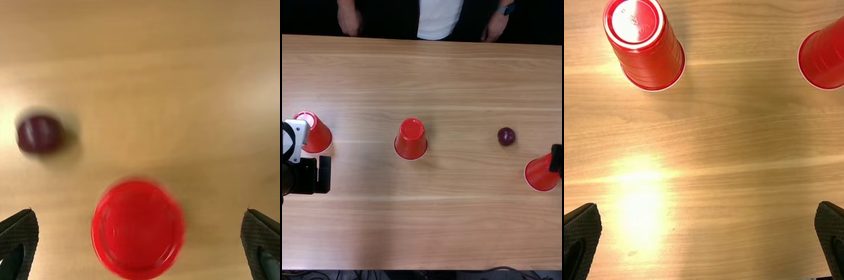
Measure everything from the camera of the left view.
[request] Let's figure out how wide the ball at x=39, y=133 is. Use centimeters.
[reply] roughly 4.8 cm
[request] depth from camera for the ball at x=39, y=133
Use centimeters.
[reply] Its depth is about 24.9 cm.
